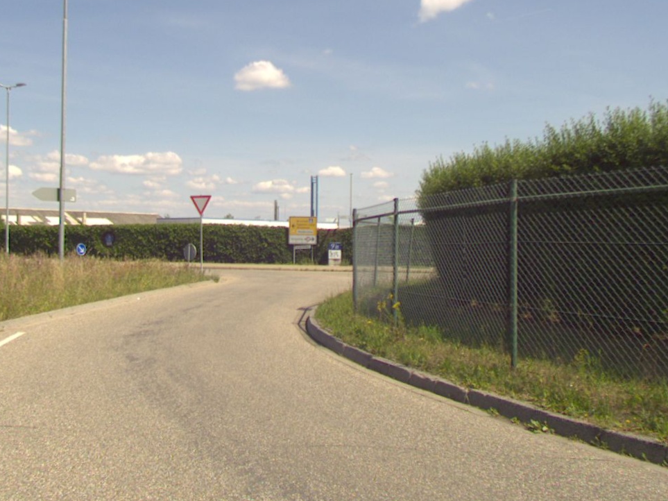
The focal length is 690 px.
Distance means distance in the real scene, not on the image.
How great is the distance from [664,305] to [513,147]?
2887mm

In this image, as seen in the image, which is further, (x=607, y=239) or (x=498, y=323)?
(x=498, y=323)

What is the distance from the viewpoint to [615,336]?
9041 millimetres

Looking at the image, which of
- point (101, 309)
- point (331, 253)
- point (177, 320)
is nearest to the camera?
point (177, 320)

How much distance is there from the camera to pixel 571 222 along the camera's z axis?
29.9ft

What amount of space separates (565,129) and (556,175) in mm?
579

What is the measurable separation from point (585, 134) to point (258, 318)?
7468 mm

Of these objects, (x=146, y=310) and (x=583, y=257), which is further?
(x=146, y=310)

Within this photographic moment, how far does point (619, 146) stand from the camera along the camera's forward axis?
851 centimetres

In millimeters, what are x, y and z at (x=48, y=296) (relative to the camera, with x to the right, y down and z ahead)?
(-5589, 902, 12956)

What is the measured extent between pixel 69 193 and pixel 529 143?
1247cm

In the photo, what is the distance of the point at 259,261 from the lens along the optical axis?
44.2m

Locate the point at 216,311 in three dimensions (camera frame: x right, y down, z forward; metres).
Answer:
(-2.57, 1.29, 14.91)

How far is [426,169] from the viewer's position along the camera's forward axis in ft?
47.6

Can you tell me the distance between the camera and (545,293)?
33.5 ft

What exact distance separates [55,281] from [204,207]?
452 inches

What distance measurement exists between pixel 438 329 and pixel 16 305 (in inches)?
279

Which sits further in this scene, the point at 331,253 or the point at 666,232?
the point at 331,253

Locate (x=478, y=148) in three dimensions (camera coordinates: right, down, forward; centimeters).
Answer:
(227, -159, 1150)

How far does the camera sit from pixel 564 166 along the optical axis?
904 centimetres

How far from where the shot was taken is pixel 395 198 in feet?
33.9

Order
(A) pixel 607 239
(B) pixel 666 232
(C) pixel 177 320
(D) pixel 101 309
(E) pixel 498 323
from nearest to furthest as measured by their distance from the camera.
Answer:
(B) pixel 666 232, (A) pixel 607 239, (E) pixel 498 323, (C) pixel 177 320, (D) pixel 101 309

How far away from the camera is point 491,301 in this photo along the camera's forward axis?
1171cm
